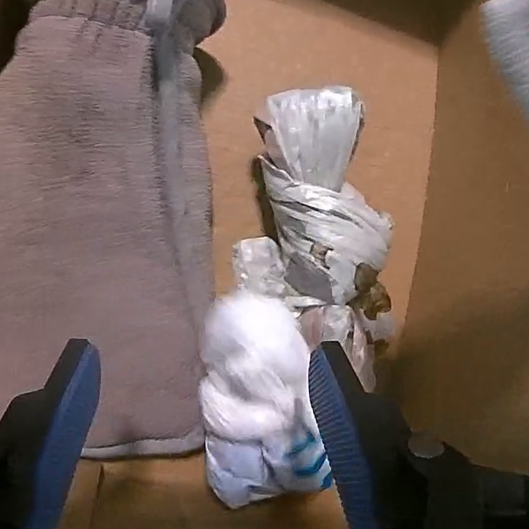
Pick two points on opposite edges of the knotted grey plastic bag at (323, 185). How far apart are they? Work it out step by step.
Physical span ≈ 8.5 cm
Edges: (302, 90), (350, 301)
Span in pixels = sqrt((350 - 302)^2 + (301 - 90)^2) = 216 px
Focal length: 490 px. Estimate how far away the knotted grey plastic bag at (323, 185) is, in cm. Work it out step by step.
Depth = focal length * physical span / span in pixels = 490 * 8.5 / 216 = 19.3 cm
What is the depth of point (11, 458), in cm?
7.4
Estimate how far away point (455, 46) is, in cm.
23.1
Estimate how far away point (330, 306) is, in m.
0.186
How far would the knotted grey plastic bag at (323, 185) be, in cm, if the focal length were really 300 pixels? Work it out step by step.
Depth = focal length * physical span / span in pixels = 300 * 8.5 / 216 = 11.8 cm
